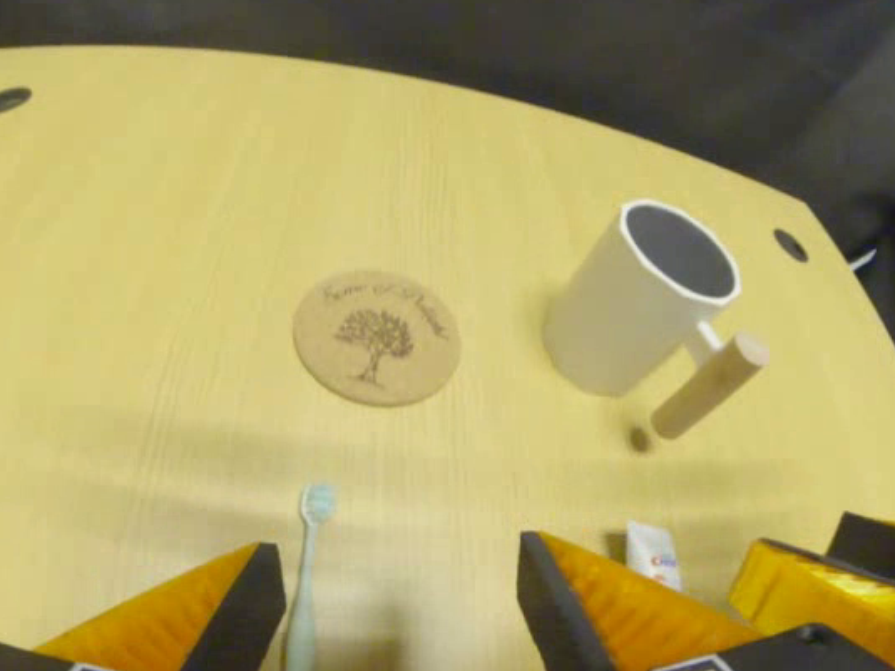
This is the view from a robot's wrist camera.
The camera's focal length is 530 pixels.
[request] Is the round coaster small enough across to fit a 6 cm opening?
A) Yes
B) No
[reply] B) No
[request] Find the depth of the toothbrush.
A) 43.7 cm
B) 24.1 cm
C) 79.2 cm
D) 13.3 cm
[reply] B) 24.1 cm
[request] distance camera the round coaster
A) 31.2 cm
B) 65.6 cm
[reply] A) 31.2 cm
